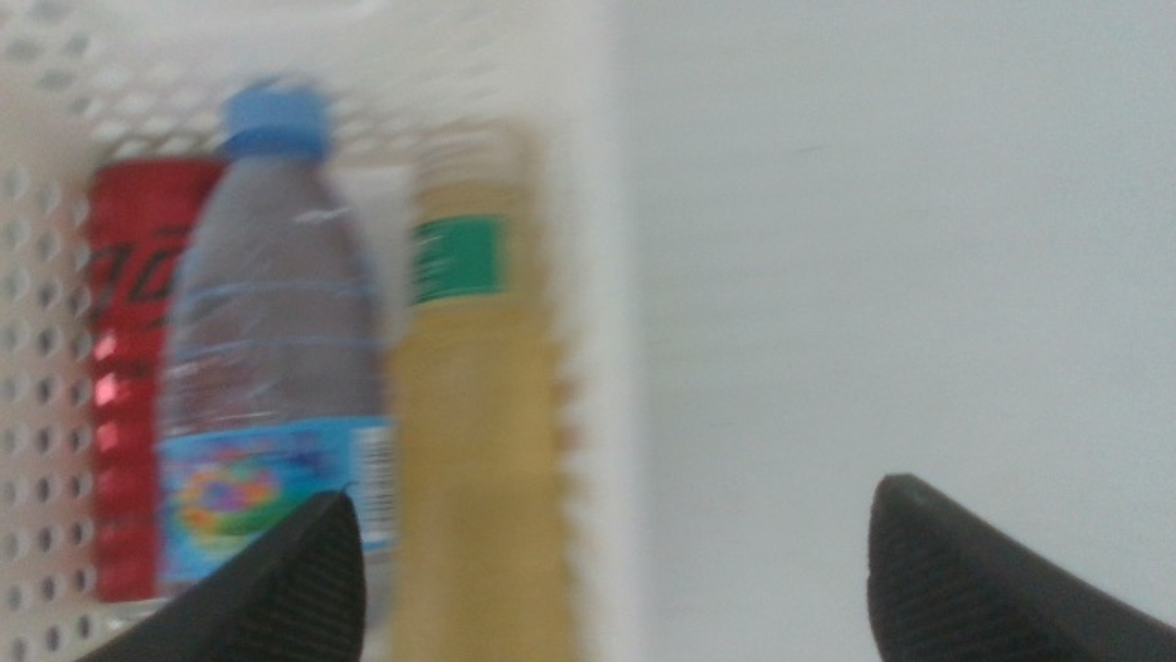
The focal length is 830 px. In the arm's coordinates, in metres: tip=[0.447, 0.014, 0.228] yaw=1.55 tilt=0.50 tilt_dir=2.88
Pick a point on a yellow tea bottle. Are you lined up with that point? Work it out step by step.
Yellow tea bottle: at (480, 423)
Spot straight below the gripper: (546, 487)
Gap right in the image ≈ -0.020 m
Gap up in the image ≈ 0.021 m
Image right, in the arm's axes = (cos(yaw), sin(yaw)) = (cos(1.55), sin(1.55)) = (0.021, 1.000)
Image up, in the arm's axes = (-sin(yaw), cos(yaw)) = (-1.000, 0.021)
Move = gap right * image right + gap up * image up = -0.020 * (0.021, 1.000) + 0.021 * (-1.000, 0.021) = (-0.021, -0.020) m
New position = tip + move = (0.447, 0.014) + (-0.021, -0.020) = (0.426, -0.006) m
Length of the move = sqrt((-0.021)^2 + (-0.020)^2) = 0.029 m
Lined up (within 0.02 m)? 0.029 >= 0.02, so no
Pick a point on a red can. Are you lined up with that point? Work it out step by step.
Red can: at (129, 370)
Spot straight below the gripper: (546, 487)
Gap right in the image ≈ -0.140 m
Gap up in the image ≈ 0.042 m
Image right, in the arm's axes = (cos(yaw), sin(yaw)) = (cos(1.55), sin(1.55)) = (0.021, 1.000)
Image up, in the arm's axes = (-sin(yaw), cos(yaw)) = (-1.000, 0.021)
Move = gap right * image right + gap up * image up = -0.140 * (0.021, 1.000) + 0.042 * (-1.000, 0.021) = (-0.045, -0.139) m
New position = tip + move = (0.447, 0.014) + (-0.045, -0.139) = (0.402, -0.125) m
Length of the move = sqrt((-0.045)^2 + (-0.139)^2) = 0.146 m
Lined up (within 0.02 m)? 0.146 >= 0.02, so no
